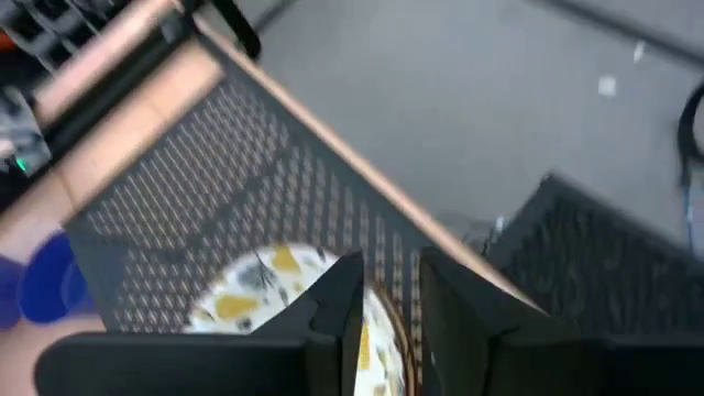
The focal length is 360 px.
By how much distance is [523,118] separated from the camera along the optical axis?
3.997 feet

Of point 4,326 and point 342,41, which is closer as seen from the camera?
point 4,326

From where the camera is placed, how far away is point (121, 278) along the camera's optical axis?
0.28 m

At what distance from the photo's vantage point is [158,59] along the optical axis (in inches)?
22.53

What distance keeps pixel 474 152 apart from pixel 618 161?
42.2cm

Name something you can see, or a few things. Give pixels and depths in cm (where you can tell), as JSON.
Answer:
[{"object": "mesh", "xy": [221, 187]}, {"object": "speckled bowl", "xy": [259, 297], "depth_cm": 23.8}]

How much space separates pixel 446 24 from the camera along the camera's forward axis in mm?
1454

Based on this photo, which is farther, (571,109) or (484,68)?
(484,68)

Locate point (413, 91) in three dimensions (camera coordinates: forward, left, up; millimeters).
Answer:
(1382, -231, 421)

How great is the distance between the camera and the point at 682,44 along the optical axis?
1.14 metres

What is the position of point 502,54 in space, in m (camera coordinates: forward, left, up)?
(1.330, -0.558, 0.548)

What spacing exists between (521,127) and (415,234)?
1.15 meters

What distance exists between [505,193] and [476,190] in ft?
0.29

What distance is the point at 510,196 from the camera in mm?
1134

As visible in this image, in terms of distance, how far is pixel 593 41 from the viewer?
4.075ft

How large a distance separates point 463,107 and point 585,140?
1.336 ft

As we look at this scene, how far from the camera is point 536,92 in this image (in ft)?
4.06

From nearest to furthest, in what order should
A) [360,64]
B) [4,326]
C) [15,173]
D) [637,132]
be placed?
1. [4,326]
2. [15,173]
3. [637,132]
4. [360,64]
